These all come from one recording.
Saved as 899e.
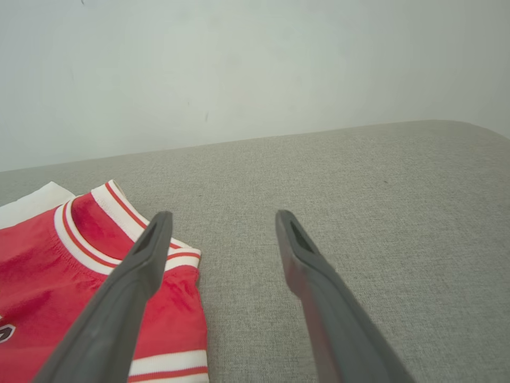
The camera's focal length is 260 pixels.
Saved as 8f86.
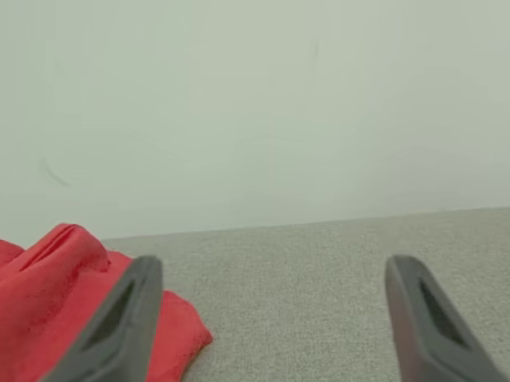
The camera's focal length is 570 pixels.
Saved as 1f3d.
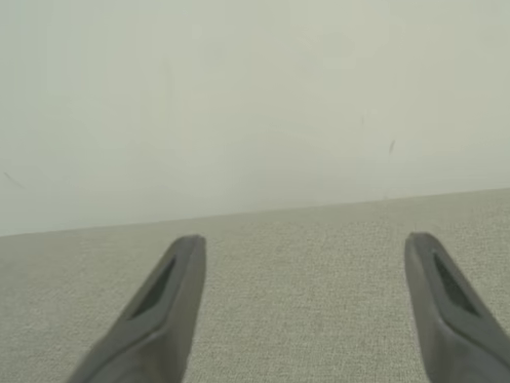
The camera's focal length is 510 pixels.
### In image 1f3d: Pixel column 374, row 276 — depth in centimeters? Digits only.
32.0

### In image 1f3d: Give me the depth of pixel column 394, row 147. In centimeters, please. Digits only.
56.7

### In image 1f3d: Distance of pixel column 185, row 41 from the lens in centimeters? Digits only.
59.7

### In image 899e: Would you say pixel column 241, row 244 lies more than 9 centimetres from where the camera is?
Yes.

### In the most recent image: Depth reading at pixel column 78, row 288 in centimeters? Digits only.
41.3

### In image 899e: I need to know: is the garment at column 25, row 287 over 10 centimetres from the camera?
Yes.

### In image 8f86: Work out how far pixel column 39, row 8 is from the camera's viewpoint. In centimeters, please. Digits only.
57.2

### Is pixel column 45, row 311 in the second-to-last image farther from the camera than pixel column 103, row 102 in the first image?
No.

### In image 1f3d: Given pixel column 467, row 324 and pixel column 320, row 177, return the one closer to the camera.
pixel column 467, row 324

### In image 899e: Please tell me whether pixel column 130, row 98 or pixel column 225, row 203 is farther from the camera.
pixel column 130, row 98

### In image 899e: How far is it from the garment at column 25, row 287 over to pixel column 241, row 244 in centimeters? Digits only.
16.1

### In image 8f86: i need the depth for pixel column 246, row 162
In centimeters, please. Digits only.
61.4

